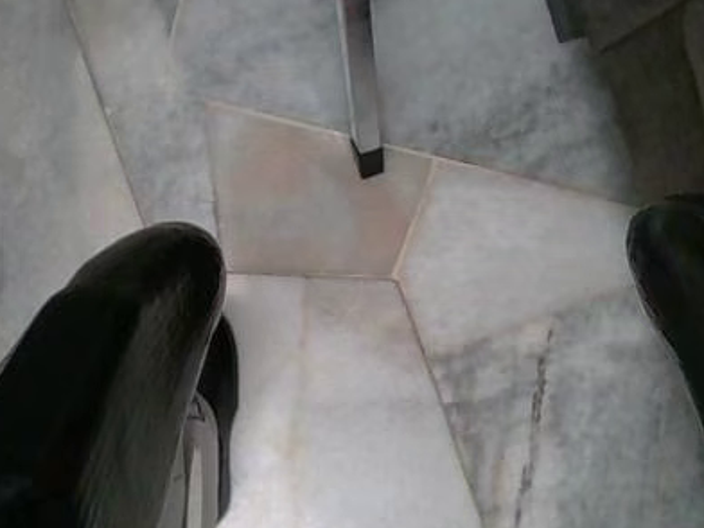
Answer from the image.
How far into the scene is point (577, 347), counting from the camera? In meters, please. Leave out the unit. 0.677
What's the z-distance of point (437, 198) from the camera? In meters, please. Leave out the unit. 0.656
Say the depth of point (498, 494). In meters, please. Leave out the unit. 0.673
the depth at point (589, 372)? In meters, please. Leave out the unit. 0.680
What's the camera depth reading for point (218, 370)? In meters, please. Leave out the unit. 0.620
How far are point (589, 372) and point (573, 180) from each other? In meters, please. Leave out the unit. 0.177
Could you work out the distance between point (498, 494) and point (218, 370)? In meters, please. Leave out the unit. 0.279
